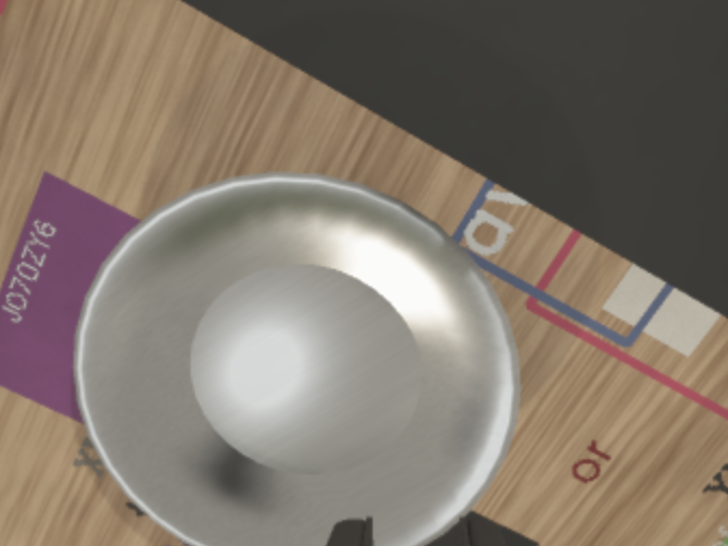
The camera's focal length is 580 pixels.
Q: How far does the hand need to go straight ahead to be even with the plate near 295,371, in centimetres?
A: 8.8 cm
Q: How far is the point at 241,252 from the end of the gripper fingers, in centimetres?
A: 10.9 cm
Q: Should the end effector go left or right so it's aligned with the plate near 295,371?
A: left
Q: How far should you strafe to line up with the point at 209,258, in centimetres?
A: left by 6.8 cm
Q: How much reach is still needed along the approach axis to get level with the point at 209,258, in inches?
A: 3.2 in
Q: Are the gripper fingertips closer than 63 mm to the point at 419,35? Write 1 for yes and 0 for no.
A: 0
